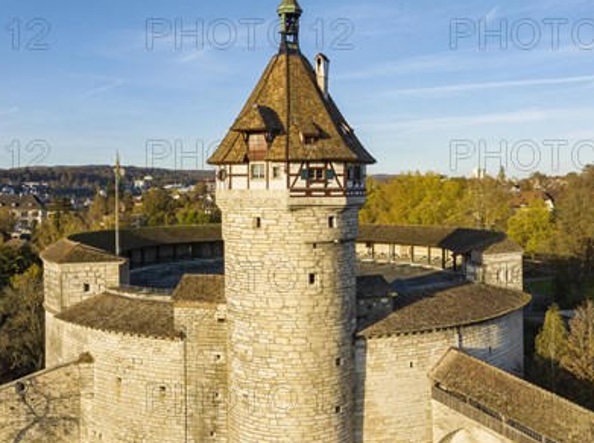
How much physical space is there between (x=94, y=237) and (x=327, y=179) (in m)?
20.1

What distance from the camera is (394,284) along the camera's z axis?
3333cm

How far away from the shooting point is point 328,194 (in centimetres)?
2031

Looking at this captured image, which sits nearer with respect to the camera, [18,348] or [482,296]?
[482,296]

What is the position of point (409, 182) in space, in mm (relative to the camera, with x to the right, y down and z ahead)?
(13431, -4615, 70298)

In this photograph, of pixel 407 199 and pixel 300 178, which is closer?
pixel 300 178

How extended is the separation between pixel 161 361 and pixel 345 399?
25.1ft

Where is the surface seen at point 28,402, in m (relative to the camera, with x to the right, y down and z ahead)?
(-11.82, 7.98, 25.58)

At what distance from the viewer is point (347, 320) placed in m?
21.5

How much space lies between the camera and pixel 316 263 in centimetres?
2044

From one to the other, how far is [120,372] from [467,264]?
64.5 feet

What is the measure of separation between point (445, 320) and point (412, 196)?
46651mm

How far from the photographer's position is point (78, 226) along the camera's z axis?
217ft

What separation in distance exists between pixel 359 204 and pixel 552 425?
1004 centimetres

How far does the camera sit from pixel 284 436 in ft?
67.7

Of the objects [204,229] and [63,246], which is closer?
[63,246]

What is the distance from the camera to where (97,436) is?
25.4 metres

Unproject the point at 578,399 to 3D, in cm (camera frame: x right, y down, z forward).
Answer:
(1294, 822, 2691)

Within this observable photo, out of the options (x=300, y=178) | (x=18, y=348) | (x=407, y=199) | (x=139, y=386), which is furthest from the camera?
(x=407, y=199)

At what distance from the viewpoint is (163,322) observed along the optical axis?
24064mm

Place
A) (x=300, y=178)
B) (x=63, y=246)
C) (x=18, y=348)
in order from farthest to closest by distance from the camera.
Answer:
(x=18, y=348) > (x=63, y=246) > (x=300, y=178)

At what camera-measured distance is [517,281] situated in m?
32.3

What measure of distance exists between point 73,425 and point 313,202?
15702 millimetres
